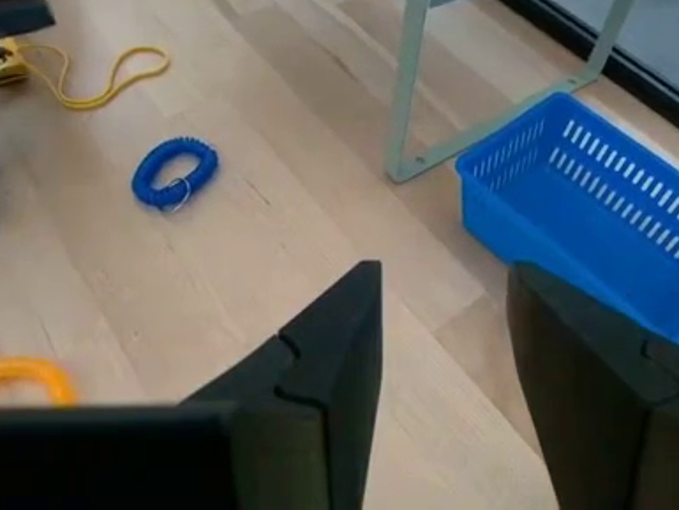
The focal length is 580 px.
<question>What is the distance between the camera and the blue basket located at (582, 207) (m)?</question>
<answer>Approximately 0.400m.</answer>
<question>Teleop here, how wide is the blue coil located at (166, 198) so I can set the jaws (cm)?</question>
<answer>Approximately 5.6cm.</answer>
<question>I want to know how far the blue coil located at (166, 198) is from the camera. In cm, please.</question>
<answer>Approximately 35.9cm.</answer>
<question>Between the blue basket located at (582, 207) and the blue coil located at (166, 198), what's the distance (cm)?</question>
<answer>Approximately 27.7cm.</answer>
